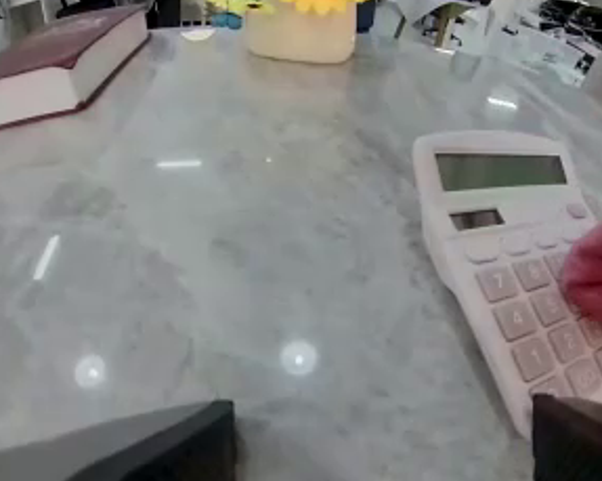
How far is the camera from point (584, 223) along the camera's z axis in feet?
0.455

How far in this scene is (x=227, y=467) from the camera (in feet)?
0.248

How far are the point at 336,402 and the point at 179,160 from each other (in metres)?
0.174

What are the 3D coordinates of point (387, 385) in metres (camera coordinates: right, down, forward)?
(0.032, 0.057, 0.113)

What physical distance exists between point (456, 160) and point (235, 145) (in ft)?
0.477

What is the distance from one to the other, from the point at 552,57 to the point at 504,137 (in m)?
2.557

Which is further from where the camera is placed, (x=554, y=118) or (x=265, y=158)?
(x=554, y=118)

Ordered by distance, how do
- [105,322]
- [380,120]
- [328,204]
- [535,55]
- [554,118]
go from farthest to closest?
[535,55]
[554,118]
[380,120]
[328,204]
[105,322]

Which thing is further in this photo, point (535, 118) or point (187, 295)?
point (535, 118)

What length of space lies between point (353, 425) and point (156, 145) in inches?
8.36

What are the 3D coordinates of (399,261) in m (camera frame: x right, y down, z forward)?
(0.049, 0.011, 0.153)

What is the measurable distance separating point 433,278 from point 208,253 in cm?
11.1

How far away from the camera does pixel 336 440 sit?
101 millimetres

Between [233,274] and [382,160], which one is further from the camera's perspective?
[382,160]

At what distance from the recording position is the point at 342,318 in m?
0.134

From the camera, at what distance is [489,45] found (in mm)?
1916

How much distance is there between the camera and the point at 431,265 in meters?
0.151

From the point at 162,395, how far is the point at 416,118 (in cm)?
26.9

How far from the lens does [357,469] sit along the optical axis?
9.4 cm

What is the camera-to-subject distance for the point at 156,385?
116mm

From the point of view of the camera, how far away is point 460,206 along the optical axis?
14.0cm

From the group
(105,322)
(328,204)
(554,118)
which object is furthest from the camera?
(554,118)

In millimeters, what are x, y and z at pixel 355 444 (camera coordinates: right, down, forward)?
(16, 72, 100)
